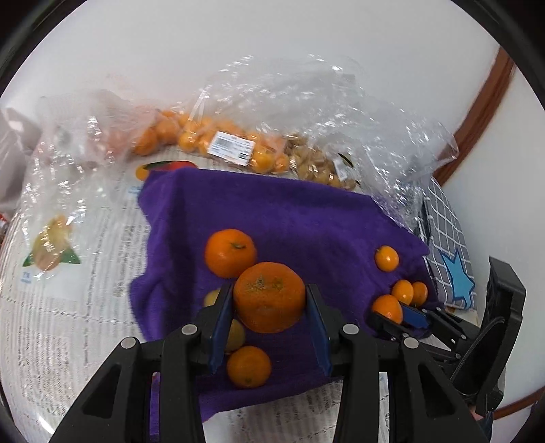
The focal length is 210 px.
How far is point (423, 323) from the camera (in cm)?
16.9
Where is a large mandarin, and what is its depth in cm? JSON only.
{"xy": [269, 296], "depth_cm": 10.0}
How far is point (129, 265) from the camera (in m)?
0.157
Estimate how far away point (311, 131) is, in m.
0.298
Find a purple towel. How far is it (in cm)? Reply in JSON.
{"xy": [279, 211], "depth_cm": 24.8}
